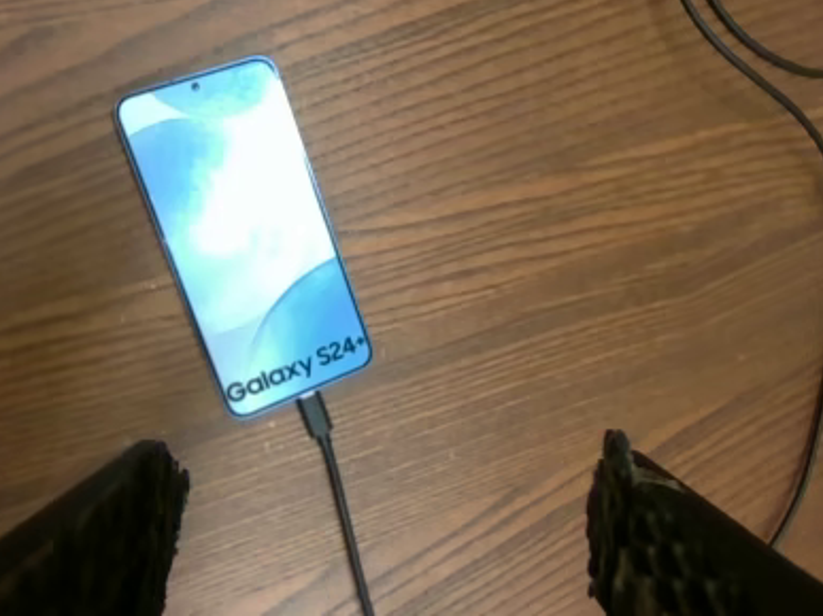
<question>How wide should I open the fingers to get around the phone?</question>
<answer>about 75 mm</answer>
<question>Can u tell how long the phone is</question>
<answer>about 156 mm</answer>
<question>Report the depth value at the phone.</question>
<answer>about 313 mm</answer>
